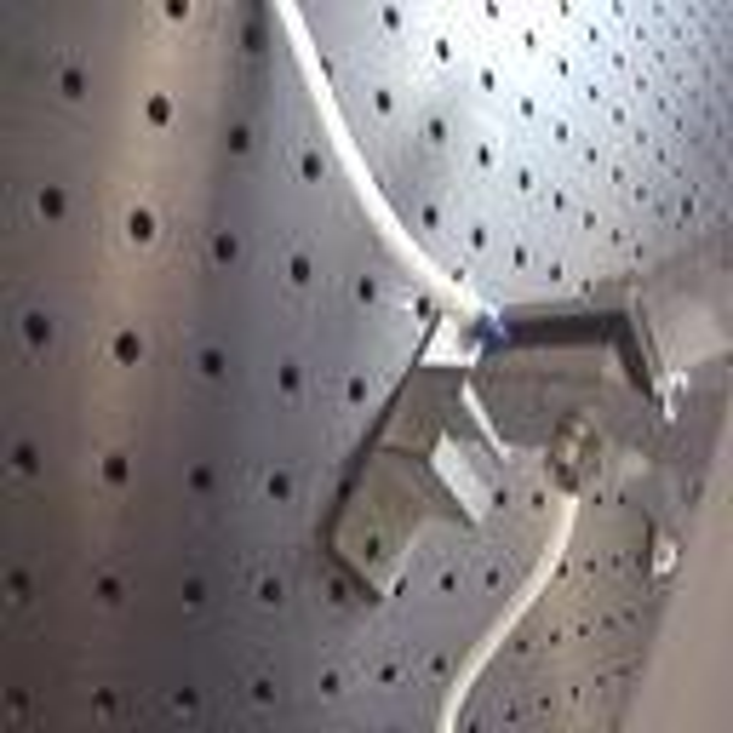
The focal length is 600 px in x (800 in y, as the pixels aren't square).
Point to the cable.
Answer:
[380, 197]

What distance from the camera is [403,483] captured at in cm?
19.7

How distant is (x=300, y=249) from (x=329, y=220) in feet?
0.041

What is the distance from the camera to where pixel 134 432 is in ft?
0.490

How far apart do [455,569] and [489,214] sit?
10.2cm

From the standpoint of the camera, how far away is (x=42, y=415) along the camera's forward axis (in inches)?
5.32

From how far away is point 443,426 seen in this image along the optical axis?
206mm

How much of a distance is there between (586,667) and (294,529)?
0.182 metres

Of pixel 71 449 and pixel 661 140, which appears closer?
pixel 71 449

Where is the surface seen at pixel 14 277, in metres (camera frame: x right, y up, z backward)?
(-0.088, 0.017, -0.130)

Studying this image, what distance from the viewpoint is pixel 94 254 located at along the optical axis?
0.142m

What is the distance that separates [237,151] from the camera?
171mm

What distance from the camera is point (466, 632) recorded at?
0.224m

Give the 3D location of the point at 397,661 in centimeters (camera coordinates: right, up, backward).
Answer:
(0.9, -7.7, -20.4)

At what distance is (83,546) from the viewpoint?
0.141m

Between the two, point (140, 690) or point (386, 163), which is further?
point (386, 163)

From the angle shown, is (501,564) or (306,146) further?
(501,564)

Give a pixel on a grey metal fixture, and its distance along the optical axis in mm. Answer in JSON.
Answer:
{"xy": [426, 483], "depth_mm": 185}

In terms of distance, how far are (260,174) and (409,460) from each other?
3.07 inches
